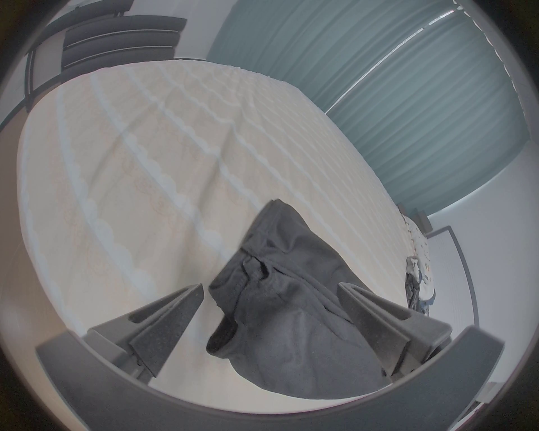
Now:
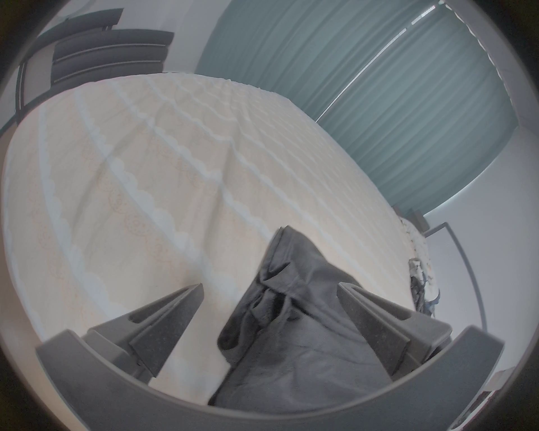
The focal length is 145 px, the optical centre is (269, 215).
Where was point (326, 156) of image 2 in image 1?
[329, 146]
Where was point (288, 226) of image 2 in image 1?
[278, 199]
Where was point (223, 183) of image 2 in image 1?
[221, 158]
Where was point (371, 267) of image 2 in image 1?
[363, 254]
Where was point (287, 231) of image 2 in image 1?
[277, 203]
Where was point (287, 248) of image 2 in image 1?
[275, 216]
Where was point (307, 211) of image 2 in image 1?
[299, 192]
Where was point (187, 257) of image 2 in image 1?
[183, 213]
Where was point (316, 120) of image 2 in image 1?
[325, 112]
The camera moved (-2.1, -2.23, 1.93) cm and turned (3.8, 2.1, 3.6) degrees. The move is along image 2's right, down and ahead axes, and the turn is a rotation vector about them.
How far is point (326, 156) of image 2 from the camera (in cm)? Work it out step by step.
Same point in image 1: (329, 146)
Lens distortion: too large to triangulate
Depth by eye ≈ 52.5 cm
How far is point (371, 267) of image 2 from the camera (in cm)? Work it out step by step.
Same point in image 1: (363, 254)
Lens distortion: too large to triangulate
Depth by eye ≈ 28.8 cm
